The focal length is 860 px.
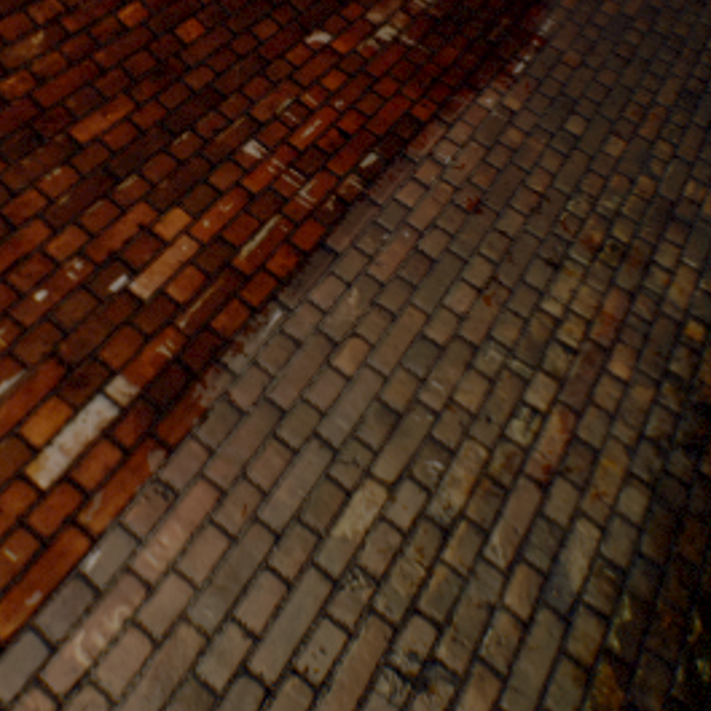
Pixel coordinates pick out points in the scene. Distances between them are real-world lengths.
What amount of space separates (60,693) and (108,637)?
0.50ft

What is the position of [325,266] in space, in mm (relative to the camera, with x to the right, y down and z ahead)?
(-106, -317, 2976)

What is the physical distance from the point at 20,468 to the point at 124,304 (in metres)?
0.59

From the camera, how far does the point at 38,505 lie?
2.28 meters

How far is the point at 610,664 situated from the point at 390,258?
1340 mm

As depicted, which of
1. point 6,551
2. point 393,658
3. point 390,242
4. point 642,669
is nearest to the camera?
point 6,551

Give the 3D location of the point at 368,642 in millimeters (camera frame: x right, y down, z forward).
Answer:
(18, 690, 2393)

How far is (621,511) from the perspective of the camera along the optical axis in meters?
2.82

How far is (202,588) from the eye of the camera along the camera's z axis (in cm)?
232

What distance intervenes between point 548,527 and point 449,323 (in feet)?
2.28

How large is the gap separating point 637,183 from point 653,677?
6.39ft

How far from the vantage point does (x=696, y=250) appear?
3.56 metres

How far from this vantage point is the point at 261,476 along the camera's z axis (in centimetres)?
252

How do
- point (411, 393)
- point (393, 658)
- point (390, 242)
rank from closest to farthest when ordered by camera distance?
point (393, 658) → point (411, 393) → point (390, 242)

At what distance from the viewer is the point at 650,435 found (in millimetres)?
2998

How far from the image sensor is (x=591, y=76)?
13.3ft

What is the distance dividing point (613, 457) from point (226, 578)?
1283mm

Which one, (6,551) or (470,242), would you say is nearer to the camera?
(6,551)

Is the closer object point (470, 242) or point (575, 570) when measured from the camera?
point (575, 570)

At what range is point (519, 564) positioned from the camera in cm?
263

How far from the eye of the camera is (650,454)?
296 centimetres

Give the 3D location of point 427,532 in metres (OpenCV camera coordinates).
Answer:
(0.19, 0.46, 2.59)

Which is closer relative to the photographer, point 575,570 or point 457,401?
point 575,570
